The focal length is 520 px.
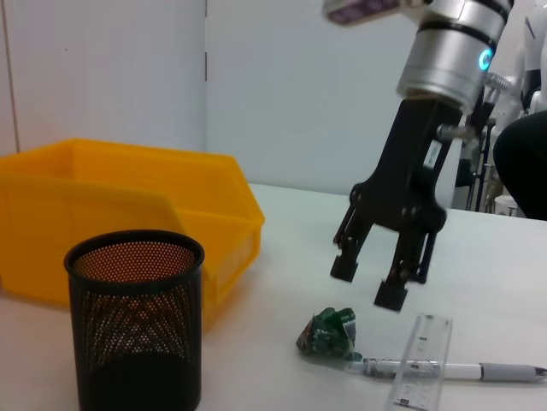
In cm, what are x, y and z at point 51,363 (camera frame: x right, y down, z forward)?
(-15.8, 11.4, 38.5)

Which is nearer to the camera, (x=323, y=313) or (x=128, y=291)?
(x=128, y=291)

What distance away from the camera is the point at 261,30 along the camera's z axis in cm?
79.9

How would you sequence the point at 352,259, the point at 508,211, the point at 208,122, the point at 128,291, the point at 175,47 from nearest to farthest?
the point at 128,291, the point at 352,259, the point at 175,47, the point at 208,122, the point at 508,211

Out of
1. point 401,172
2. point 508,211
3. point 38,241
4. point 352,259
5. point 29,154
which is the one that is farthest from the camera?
point 508,211

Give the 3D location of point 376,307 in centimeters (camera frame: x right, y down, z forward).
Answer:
(10.0, 9.3, 48.2)

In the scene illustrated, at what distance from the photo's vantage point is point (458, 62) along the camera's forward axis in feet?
1.067

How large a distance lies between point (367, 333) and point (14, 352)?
0.278 metres

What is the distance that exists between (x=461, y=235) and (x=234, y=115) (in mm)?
397

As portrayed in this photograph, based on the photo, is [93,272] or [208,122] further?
[208,122]

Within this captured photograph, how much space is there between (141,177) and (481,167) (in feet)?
7.635

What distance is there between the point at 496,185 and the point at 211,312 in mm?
2123

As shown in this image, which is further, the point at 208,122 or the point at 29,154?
the point at 208,122

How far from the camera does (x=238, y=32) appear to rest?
0.811 meters

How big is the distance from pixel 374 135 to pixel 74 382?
566mm

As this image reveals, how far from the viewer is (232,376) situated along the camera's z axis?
1.240ft

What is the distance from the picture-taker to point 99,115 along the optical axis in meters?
0.600

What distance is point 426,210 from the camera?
33.7 centimetres

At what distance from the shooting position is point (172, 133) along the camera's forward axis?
77.0cm

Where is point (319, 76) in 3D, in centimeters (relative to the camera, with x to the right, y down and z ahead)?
(7.8, -19.8, 79.1)

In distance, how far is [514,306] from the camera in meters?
0.496

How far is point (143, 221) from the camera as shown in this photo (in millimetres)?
397

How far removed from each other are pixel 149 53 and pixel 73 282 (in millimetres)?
461
